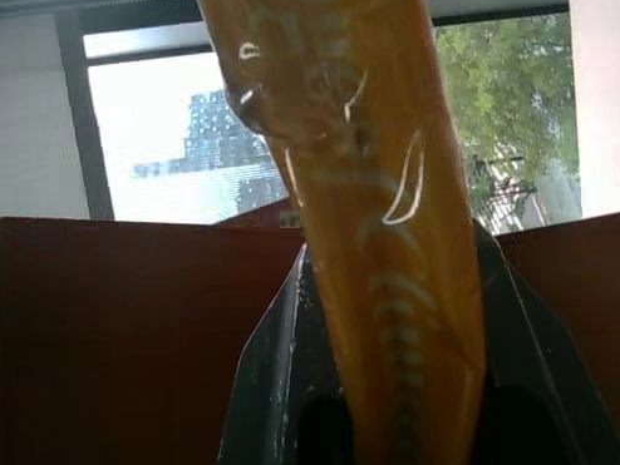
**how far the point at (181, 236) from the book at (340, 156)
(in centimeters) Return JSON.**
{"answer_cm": 5.0}

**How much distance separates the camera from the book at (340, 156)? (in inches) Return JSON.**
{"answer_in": 2.1}

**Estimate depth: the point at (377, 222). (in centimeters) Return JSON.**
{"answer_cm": 5.4}

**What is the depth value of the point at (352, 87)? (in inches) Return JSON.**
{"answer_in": 2.1}

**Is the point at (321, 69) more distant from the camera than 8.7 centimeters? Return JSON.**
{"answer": false}

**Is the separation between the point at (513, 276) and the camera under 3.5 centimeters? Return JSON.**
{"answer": false}

